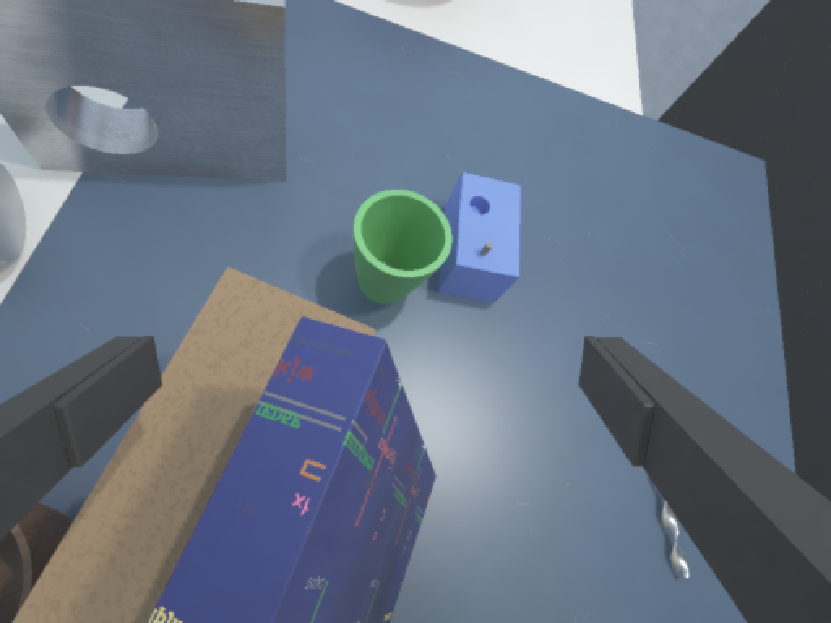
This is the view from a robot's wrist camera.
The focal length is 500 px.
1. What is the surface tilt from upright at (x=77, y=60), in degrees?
0 deg
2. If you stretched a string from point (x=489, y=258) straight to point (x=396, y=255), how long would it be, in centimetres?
5.5cm
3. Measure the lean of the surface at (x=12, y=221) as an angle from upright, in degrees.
0 deg
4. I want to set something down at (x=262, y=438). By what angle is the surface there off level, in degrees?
20 deg
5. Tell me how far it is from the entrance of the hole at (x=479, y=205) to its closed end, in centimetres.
1.0cm
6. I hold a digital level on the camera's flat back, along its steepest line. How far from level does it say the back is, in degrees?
25 deg
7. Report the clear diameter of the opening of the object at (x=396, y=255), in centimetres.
4.2cm
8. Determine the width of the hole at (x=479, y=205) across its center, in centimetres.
1.2cm
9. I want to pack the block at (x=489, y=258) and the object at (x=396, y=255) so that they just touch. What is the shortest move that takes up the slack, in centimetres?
1.1cm
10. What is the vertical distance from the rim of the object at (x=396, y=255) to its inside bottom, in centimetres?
5.5cm
